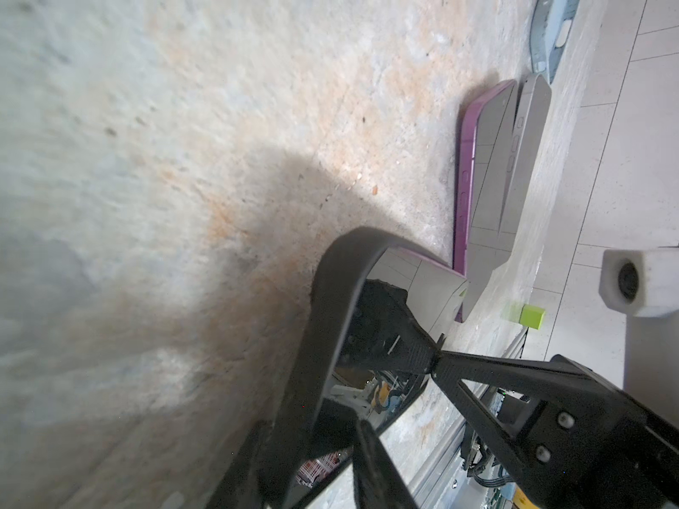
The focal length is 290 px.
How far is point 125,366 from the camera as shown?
55mm

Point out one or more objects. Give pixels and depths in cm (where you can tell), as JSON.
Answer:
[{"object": "small green cube", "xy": [531, 316], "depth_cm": 55.7}, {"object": "black phone case", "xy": [311, 353]}]

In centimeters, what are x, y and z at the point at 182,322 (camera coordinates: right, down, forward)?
(-3.8, 1.5, 6.3)

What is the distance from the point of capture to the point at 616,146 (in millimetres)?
590

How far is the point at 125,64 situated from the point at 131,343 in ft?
0.165

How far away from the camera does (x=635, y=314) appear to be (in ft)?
0.543

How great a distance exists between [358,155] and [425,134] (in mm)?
52

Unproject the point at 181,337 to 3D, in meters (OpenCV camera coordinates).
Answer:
(-0.038, 0.019, 0.064)

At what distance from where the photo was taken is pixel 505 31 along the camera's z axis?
7.79 inches

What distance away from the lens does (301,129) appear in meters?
0.082

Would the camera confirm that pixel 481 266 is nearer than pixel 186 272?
No

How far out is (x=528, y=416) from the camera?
0.169 m

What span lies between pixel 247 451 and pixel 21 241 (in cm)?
6.7

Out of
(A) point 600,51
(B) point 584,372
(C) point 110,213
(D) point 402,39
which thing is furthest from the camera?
(A) point 600,51

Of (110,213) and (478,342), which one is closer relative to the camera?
(110,213)

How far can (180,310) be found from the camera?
0.063 m

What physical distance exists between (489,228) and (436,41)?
13.7cm

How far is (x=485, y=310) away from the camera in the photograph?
1.061ft
